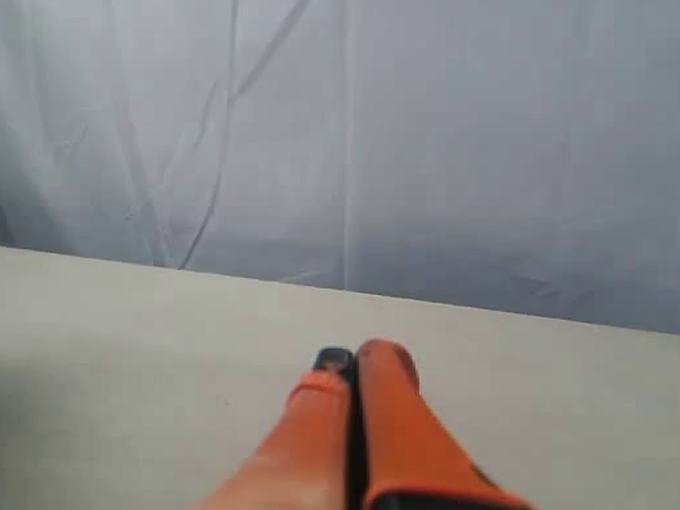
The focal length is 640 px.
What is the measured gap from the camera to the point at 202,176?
0.825 metres

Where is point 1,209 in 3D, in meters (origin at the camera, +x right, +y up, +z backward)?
(-0.482, 0.067, -0.944)

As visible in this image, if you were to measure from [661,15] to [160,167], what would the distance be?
596 mm

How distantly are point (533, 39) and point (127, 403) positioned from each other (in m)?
0.514

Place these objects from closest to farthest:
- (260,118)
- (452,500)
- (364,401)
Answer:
(452,500), (364,401), (260,118)

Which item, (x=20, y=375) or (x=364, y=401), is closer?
(x=364, y=401)

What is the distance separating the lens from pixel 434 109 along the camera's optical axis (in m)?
0.706

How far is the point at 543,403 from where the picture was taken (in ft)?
1.815

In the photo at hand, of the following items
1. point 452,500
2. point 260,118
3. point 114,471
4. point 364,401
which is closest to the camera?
point 452,500

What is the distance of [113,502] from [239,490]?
436 millimetres

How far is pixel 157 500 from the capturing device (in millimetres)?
461

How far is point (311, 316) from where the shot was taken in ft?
2.229

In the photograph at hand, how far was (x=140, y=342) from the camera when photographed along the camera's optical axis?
2.084 feet

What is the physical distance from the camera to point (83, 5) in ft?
2.498

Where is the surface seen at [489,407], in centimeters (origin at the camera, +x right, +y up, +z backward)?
(12.6, -12.7, -54.8)

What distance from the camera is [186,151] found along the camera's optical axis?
81.6 cm

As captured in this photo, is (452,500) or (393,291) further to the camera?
(393,291)

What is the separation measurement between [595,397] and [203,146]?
0.529 m

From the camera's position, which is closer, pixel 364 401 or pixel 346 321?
pixel 364 401

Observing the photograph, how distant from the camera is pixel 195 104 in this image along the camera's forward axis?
30.93 inches

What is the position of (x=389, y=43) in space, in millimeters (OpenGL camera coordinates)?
(54, 228, -687)

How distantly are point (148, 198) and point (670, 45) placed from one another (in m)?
0.636

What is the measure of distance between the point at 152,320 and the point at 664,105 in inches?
22.12
